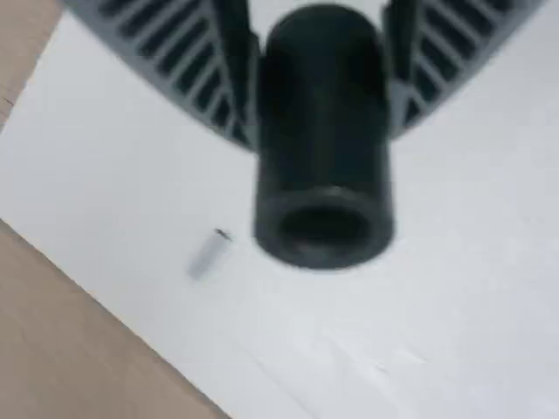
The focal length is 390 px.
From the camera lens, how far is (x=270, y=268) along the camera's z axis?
327mm

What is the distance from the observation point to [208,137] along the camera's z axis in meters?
0.329

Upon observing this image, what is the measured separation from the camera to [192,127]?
1.075ft

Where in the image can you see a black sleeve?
[322, 182]
